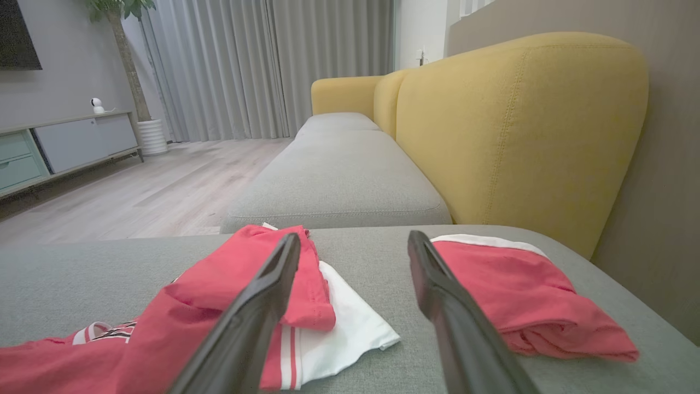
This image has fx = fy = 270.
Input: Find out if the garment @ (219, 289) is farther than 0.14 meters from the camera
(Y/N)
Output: Y.
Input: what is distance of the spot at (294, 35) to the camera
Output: 316.4 centimeters.
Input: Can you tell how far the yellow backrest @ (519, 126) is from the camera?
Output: Estimated at 49.4 centimeters.
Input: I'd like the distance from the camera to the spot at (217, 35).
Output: Looks like 311.4 centimeters.
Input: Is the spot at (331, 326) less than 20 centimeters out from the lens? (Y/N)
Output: N.
